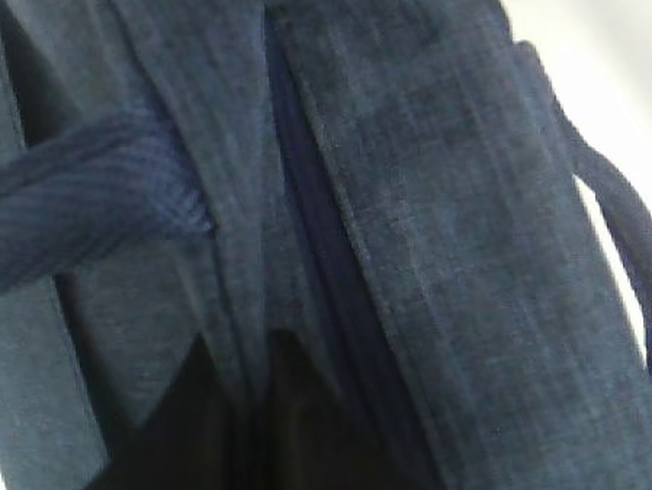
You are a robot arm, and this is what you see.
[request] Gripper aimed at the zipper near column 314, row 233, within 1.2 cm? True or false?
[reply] False
